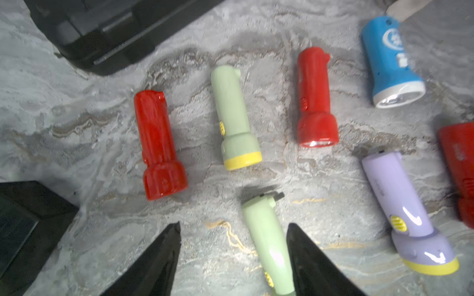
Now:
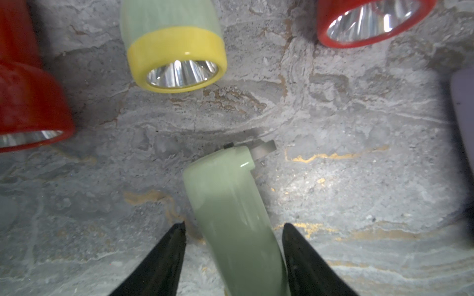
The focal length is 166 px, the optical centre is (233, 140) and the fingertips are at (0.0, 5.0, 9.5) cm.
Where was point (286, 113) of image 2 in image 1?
[287, 177]
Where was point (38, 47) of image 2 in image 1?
[174, 149]
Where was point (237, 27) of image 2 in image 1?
[261, 137]
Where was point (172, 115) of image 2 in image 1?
[231, 178]
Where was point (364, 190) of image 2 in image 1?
[331, 218]
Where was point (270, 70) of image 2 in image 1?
[278, 157]
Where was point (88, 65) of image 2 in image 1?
[191, 154]
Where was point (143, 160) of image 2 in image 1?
[215, 203]
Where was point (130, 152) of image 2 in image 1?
[209, 198]
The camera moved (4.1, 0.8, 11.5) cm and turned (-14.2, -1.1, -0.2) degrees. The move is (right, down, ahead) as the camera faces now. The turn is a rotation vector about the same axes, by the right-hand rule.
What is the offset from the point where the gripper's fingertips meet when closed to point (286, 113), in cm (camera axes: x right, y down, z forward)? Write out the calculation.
Same point in image 1: (287, 177)
Lens distortion: small, but non-square pixels can throw off triangulation
Estimated depth ≈ 10.9 cm
Right of the camera = (x - centre x) * depth / focal length = (286 - 233) * 10.9 / 166 = 3.5 cm
Down from the camera = (y - centre y) * depth / focal length = (113 - 140) * 10.9 / 166 = -1.8 cm
From the fingertips = (right, down, depth) - fingertips = (3.5, -1.8, 10.9) - (0.0, 5.0, 9.5) = (3.5, -6.8, 1.4) cm
Would the fingertips close on that exact spot? no
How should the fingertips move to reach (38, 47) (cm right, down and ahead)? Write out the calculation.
Same point in image 1: (174, 149)
Lens distortion: small
With the camera's turn undone = (174, 149) rotated by (14.2, 1.1, 0.2) degrees = (177, 107)
Parallax in x = 177 - 38 = 139 px
Pixels from centre = 177 - 233 = -56 px
Depth = (focal length * move right - pixels from centre * move ahead) / parallax = (166 * 4.1 - (-56) * 11.5) / 139 = (680.6 - (-644)) / 139 = 1324.6 / 139 = 9.5 cm
Right of the camera ≈ -11.3 cm
Down from the camera ≈ -5.0 cm
From the fingertips = (right, down, depth) - fingertips = (-11.3, -5.0, 9.5) - (0.0, 5.0, 9.5) = (-11.3, -10.0, 0.0) cm
Would the fingertips close on that exact spot? no
